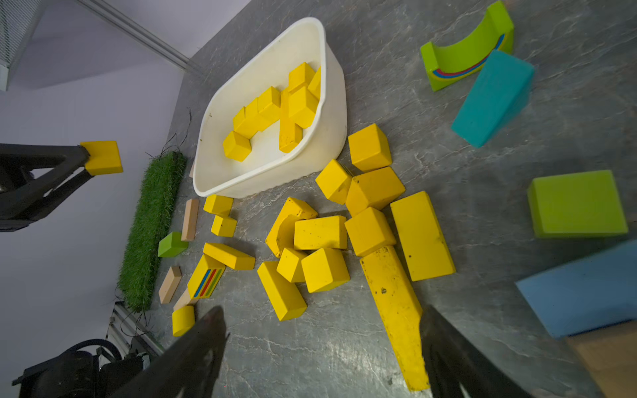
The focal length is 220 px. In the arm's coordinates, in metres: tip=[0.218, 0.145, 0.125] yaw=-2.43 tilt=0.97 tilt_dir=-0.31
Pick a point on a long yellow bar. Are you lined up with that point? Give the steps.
Long yellow bar: at (393, 303)
Where the gripper would land, going straight down: (400, 300)
Error right in the image ~ -0.005 m
Error up in the image ~ -0.003 m
Image right, in the arm's axes = (cos(yaw), sin(yaw)) = (cos(-2.43), sin(-2.43)) = (-0.757, -0.653)
Image up, in the arm's axes = (-sin(yaw), cos(yaw)) = (0.653, -0.757)
Move = error right * image right + error up * image up = -0.005 * (-0.757, -0.653) + (-0.003) * (0.653, -0.757) = (0.002, 0.006) m
New position = tip + move = (0.218, 0.145) + (0.002, 0.006) = (0.220, 0.151) m
Length of the move = sqrt(0.002**2 + 0.006**2) = 0.006 m
Lined up (within 0.02 m)? 0.006 < 0.02, so yes
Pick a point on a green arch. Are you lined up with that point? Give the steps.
Green arch: at (465, 59)
Where the gripper would land, going straight down: (400, 300)
Error right in the image ~ 0.073 m
Error up in the image ~ 0.176 m
Image right, in the arm's axes = (cos(yaw), sin(yaw)) = (cos(-2.43), sin(-2.43)) = (-0.757, -0.653)
Image up, in the arm's axes = (-sin(yaw), cos(yaw)) = (0.653, -0.757)
Move = error right * image right + error up * image up = 0.073 * (-0.757, -0.653) + 0.176 * (0.653, -0.757) = (0.060, -0.181) m
New position = tip + move = (0.218, 0.145) + (0.060, -0.181) = (0.278, -0.036) m
Length of the move = sqrt(0.060**2 + (-0.181)**2) = 0.191 m
Lined up (within 0.02 m)? 0.191 >= 0.02, so no
